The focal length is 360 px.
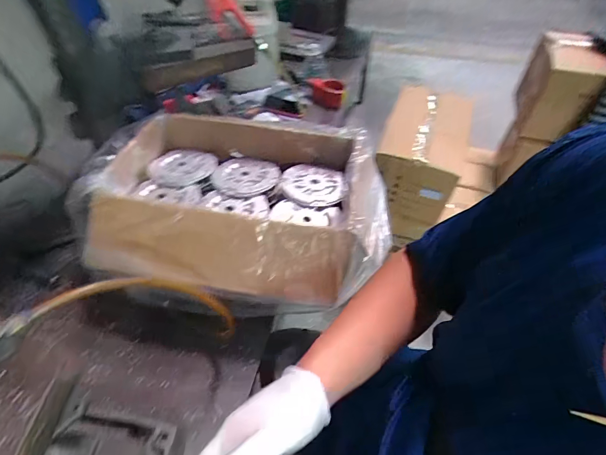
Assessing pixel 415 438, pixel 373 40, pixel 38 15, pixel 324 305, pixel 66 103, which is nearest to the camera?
pixel 415 438

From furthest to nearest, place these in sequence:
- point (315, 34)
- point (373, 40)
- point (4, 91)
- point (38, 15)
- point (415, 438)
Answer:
point (373, 40) → point (315, 34) → point (4, 91) → point (38, 15) → point (415, 438)

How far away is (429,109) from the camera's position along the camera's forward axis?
120.7 centimetres

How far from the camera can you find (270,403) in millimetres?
294

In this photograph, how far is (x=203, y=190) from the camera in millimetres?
711

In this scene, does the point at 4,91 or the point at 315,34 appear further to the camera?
the point at 315,34

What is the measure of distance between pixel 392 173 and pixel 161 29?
0.68 m

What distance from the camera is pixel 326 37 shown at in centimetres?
146.5

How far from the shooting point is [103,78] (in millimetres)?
800

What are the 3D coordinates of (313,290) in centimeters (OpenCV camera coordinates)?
(1.6, 9.9, 56.4)

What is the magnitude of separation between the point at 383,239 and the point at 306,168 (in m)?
0.22

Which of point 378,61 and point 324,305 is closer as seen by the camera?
point 324,305

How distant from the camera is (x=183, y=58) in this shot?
724 mm

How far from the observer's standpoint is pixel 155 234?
0.57 m

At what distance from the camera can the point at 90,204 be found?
1.928 feet

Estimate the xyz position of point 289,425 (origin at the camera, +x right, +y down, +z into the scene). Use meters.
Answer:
(-0.010, 0.154, 0.278)

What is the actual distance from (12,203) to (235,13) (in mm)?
710

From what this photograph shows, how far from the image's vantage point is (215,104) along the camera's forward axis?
1075 millimetres

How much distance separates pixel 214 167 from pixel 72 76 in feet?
1.26

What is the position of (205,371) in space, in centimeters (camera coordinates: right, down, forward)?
(-17.1, 25.3, 63.0)

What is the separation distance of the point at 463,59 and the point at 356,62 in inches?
40.22

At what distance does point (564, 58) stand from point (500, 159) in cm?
47.5

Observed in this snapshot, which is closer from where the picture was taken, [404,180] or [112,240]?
[112,240]
